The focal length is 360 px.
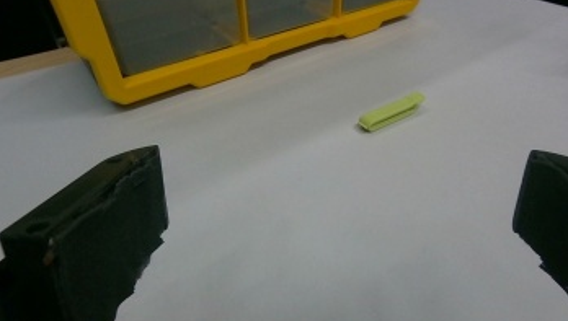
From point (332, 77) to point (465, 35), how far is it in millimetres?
207

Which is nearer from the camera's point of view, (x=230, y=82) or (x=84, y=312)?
(x=84, y=312)

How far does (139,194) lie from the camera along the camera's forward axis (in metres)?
0.081

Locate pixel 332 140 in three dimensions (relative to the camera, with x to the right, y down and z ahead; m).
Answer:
(0.038, -0.015, 0.275)

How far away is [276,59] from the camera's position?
380mm

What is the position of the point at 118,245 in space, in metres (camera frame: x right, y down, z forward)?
(-0.033, 0.017, 0.074)

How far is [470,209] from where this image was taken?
218 millimetres

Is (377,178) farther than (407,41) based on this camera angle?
No

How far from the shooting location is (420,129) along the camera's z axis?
0.282 meters

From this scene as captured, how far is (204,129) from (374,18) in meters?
0.263

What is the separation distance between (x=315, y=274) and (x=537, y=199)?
0.429 ft

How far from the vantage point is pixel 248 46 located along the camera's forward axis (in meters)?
0.350

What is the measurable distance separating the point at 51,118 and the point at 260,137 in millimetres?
180

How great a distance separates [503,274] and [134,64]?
1.013 feet

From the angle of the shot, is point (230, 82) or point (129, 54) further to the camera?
point (230, 82)

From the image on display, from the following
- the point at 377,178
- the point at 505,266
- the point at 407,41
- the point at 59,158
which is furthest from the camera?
the point at 407,41

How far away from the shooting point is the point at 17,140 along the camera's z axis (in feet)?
0.939

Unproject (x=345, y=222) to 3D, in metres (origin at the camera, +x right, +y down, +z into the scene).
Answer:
(0.038, 0.038, 0.216)

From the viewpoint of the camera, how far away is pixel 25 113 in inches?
12.38

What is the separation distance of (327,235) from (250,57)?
212mm

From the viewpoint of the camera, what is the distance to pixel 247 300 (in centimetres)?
18.2

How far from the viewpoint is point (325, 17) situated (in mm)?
393

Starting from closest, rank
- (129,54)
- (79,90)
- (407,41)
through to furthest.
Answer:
(129,54), (79,90), (407,41)
